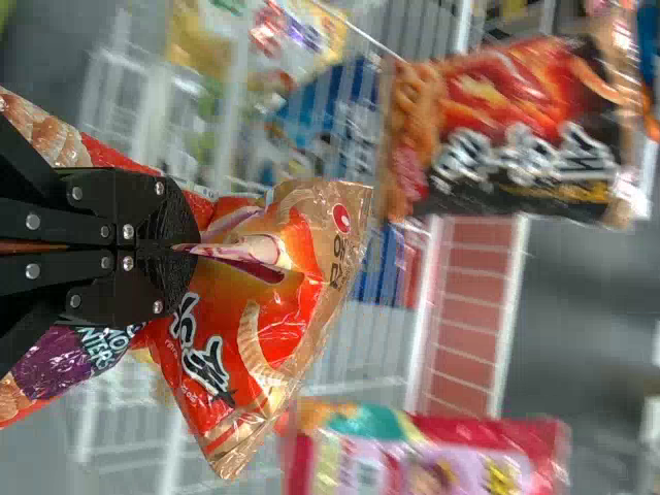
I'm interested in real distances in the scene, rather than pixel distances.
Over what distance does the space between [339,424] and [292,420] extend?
0.041 meters

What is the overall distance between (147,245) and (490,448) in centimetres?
32.3

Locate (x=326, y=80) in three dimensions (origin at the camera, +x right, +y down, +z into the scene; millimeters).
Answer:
(-9, -189, 465)

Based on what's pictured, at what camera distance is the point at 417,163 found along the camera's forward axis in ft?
1.158

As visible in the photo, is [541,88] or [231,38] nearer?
[541,88]

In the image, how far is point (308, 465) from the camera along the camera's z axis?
1.079 ft

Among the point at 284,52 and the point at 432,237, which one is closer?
the point at 432,237

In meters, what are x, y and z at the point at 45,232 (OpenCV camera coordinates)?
(-0.076, -0.003, 0.105)

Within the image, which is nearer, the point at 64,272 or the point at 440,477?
the point at 64,272

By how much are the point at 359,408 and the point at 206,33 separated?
0.472 metres

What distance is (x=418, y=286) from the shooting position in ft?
1.504

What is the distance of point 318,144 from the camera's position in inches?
18.05

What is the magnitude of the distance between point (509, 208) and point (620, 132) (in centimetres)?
9.4

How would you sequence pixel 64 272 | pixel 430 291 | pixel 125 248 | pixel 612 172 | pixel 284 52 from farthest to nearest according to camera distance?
pixel 284 52 → pixel 430 291 → pixel 612 172 → pixel 125 248 → pixel 64 272

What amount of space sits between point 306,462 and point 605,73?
38.5 cm

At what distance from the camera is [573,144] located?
308 millimetres

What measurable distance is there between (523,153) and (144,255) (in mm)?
287

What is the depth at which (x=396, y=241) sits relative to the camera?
448 mm

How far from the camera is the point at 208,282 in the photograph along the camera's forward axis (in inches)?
6.84

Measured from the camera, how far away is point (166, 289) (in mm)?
155

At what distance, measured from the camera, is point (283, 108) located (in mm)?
522

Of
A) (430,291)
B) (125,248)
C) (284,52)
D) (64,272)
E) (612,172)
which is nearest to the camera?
(64,272)

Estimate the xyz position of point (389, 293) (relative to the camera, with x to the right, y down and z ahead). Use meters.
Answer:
(0.061, 0.054, 0.452)
